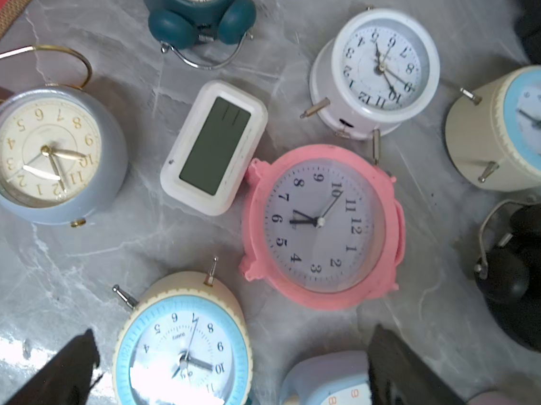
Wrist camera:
Q1. Left or right of the gripper: the pink clock?
Options: left | right
A1. right

Q2. Along the approach axis only, how far from the fingertips to the pink clock?
Options: 43.4 centimeters | 7.0 centimeters | 12.9 centimeters | 23.7 centimeters
A2. 12.9 centimeters

